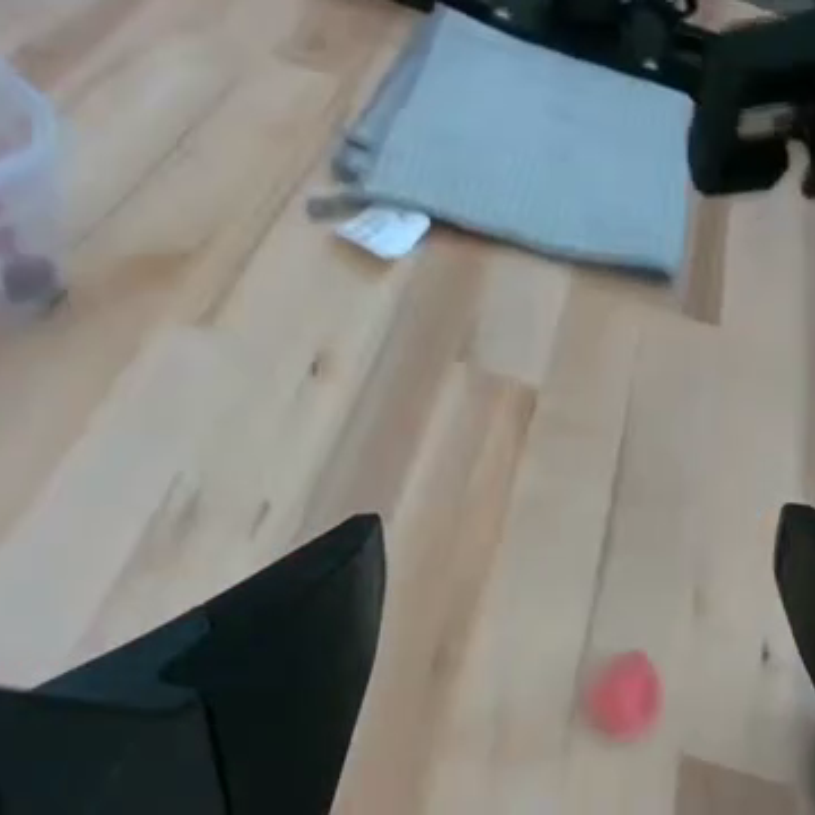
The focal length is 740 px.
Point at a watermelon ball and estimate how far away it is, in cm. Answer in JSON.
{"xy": [625, 691], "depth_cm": 26.8}
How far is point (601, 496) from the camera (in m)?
0.334
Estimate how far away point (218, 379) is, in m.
0.323
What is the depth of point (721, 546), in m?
0.334
